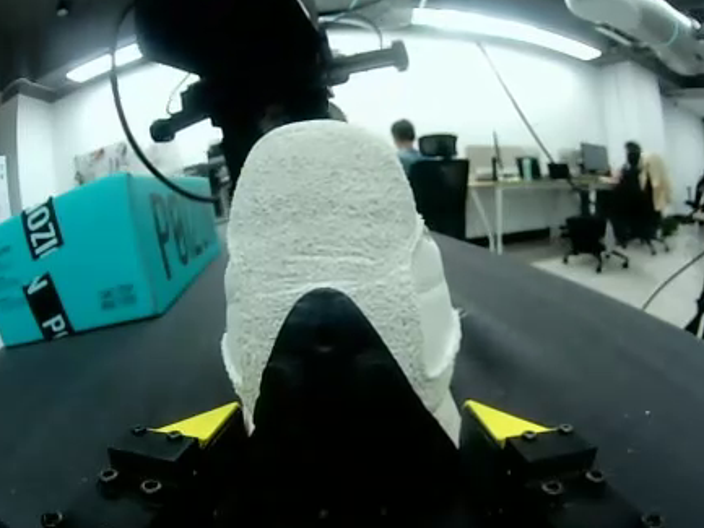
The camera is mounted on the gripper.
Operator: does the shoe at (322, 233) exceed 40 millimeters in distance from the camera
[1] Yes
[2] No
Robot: 1
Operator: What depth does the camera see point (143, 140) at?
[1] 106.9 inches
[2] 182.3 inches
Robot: 1
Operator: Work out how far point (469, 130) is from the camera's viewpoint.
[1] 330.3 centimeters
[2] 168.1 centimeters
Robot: 1
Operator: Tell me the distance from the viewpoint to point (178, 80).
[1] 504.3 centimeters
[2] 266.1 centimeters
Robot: 2
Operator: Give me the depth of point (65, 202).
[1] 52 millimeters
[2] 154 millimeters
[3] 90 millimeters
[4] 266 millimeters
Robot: 4
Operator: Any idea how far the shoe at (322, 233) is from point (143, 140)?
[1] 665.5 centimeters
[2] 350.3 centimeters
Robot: 2
